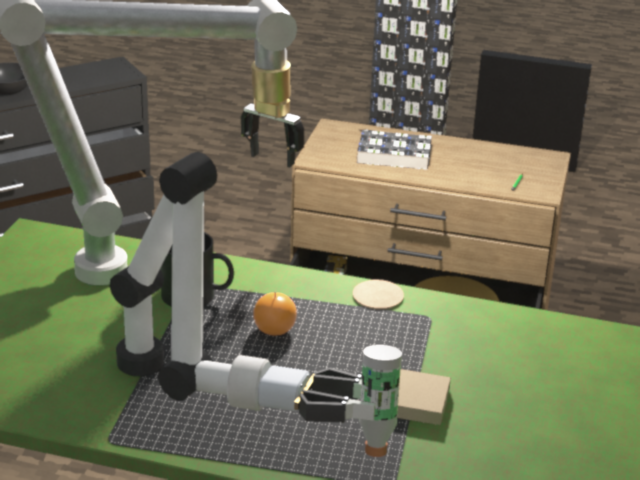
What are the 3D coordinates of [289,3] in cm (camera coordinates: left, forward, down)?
(13.4, 566.5, -103.6)

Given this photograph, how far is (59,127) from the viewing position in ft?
6.660

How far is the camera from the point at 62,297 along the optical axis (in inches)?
84.61

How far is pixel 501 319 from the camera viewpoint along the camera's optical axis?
213.4 cm

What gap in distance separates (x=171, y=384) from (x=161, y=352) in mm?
187

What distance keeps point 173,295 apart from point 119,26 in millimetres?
466

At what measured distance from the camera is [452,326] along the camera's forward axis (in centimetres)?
211.2

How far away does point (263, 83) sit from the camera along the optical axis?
213.2 centimetres

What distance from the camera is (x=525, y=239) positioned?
3.039 m

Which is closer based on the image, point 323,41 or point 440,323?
point 440,323

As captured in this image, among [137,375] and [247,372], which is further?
[137,375]

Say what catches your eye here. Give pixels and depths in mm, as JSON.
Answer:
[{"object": "bottle", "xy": [381, 394], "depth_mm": 1712}]

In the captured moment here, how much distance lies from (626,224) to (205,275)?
225.8cm

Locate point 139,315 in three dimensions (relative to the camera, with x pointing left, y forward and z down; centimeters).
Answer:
(26.8, 192.2, 11.2)

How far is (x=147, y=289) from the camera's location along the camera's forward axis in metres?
1.898

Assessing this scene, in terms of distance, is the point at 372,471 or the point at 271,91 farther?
the point at 271,91

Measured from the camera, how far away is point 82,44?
5.184 metres

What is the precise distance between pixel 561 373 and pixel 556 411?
9.9cm
